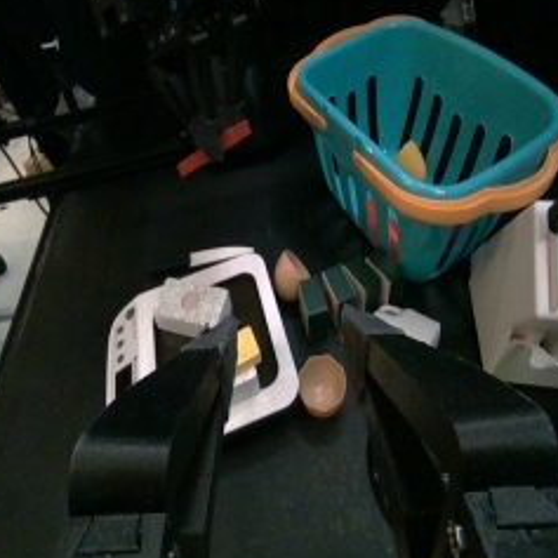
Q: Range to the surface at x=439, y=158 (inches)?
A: About 18 in
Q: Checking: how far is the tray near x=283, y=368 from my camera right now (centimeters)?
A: About 34 cm
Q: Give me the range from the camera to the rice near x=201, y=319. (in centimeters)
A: About 36 cm
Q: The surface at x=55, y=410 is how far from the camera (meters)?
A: About 0.38 m
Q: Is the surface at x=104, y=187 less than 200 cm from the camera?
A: Yes
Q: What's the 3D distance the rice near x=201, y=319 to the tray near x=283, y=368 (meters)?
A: About 0.09 m
